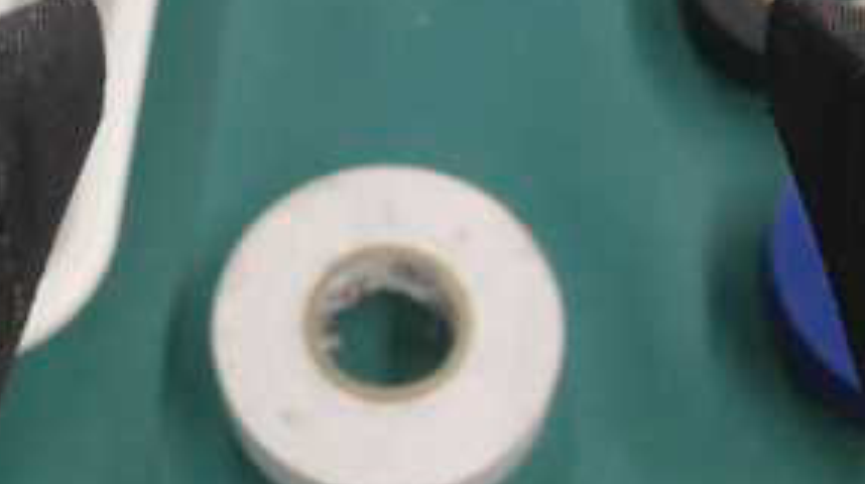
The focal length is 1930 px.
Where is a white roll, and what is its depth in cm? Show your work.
Position in the image: (370, 452)
Edges: (225, 398), (555, 288)
Span in pixels = √((555 − 225)² + (398 − 288)²) = 348 px
Physical span ≈ 7.5 cm
Depth = focal length × physical span / span in pixels = 1930 × 7.5 / 348 = 41.6 cm
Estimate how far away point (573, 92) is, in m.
0.469
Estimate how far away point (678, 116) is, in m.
0.466
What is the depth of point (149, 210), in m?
0.447
